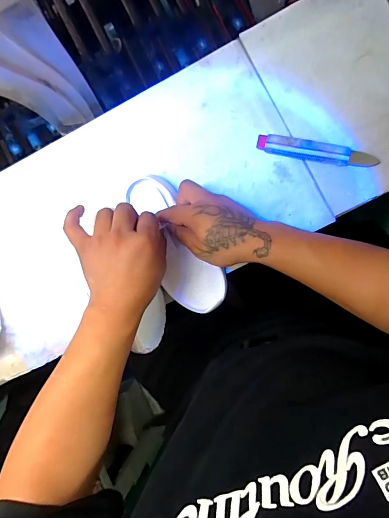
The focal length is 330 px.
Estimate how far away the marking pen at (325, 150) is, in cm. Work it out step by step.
Edges: (257, 141), (379, 162)
True size across the view ≈ 17.3 cm
Apparent size = √((379 - 257)² + (162 - 141)²) = 124 px
Depth = focal length · true size / apparent size = 330 · 17.3 / 124 = 46.0 cm
